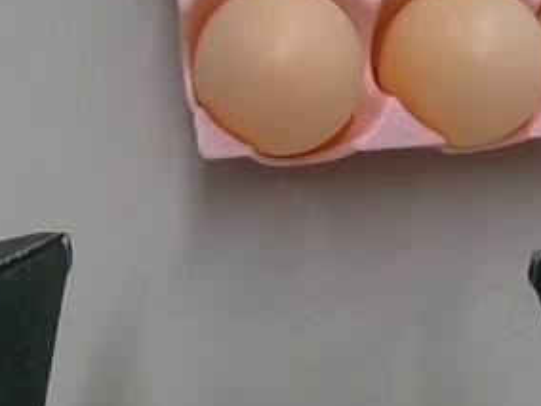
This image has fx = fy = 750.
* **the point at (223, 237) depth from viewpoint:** 181 millimeters
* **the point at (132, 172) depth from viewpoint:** 182 millimeters
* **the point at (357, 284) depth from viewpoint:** 183 millimeters
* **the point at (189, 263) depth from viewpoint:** 176 millimeters
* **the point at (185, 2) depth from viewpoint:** 174 millimeters
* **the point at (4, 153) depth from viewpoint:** 176 millimeters
